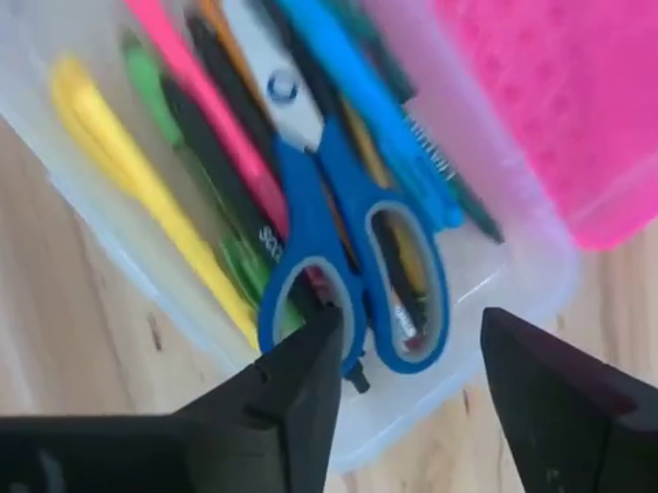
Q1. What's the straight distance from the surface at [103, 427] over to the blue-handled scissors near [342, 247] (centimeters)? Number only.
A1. 13.1

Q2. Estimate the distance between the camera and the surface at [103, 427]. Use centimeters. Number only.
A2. 3.7

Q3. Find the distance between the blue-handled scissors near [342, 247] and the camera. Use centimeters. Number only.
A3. 16.4

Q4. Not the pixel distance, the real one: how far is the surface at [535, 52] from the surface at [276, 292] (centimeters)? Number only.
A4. 15.4

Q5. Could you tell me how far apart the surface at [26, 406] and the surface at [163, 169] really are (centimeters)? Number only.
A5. 10.8

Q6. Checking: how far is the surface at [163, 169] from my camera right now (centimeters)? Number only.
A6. 17.7

